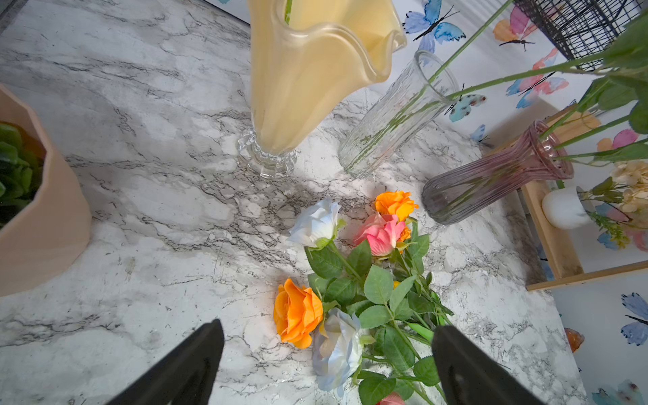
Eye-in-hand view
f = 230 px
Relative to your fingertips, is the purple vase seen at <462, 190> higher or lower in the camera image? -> Higher.
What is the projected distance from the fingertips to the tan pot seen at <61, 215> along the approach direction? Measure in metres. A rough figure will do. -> 0.09 m.
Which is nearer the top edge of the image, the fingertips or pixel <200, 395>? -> The fingertips.
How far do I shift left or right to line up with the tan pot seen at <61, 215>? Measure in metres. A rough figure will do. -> Left: 0.20 m.
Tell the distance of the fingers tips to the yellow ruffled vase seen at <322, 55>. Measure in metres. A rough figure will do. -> 0.17 m.
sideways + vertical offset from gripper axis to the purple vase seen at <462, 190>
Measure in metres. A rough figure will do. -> Right: 0.25 m, then down: 0.07 m.
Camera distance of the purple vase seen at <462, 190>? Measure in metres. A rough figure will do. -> 0.41 m.
